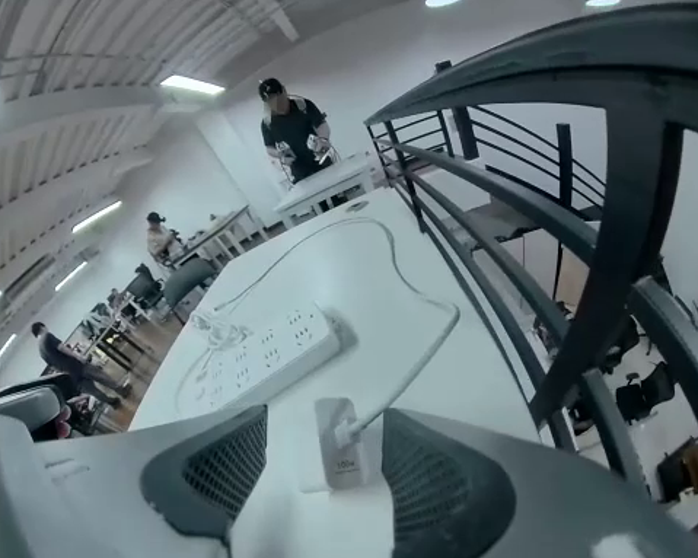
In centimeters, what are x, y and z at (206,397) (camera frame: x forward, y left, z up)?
(23.1, 19.0, -15.6)

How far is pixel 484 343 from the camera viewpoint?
0.161m

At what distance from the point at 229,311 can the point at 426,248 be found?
39.0cm

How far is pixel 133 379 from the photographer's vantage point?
6.800 feet

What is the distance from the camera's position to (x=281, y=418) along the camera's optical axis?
175 mm

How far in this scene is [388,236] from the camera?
14.17 inches

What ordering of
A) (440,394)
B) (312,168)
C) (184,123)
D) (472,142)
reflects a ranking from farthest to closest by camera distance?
(184,123)
(472,142)
(312,168)
(440,394)

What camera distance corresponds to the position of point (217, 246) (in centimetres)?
368.3

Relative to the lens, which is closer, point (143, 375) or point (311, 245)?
point (311, 245)

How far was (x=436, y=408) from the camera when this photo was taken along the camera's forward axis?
5.40 inches

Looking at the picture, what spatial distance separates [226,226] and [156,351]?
2129 mm

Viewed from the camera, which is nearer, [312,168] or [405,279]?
[405,279]

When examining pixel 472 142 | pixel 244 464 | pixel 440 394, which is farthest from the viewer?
pixel 472 142

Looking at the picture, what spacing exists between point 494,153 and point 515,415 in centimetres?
351.9

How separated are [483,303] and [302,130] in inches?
74.10

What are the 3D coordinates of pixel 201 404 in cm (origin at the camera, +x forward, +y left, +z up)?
(22.3, 19.4, -16.4)

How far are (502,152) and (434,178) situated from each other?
49.91 inches

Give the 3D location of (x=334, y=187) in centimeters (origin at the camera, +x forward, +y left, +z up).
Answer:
(109.7, 7.0, 47.4)

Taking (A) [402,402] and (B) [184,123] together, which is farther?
(B) [184,123]

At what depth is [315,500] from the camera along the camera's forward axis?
109 millimetres

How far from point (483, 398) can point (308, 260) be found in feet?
1.202

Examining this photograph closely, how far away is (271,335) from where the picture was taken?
245 mm

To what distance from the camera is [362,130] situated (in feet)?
10.194
